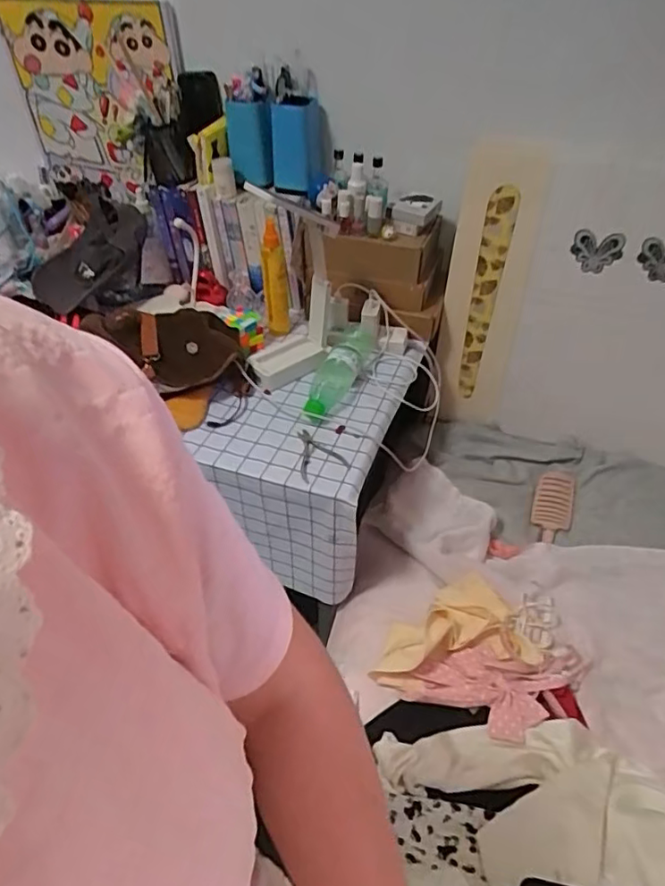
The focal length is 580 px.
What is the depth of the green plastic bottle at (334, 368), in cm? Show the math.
Edges: (366, 331), (309, 417)
Real span ≈ 17.7 cm
Span in the image = √((366 − 309)² + (417 − 331)²) = 103 px
Distance from the camera = focal length × real span / span in the image = 580 × 17.7 / 103 = 99.7 cm
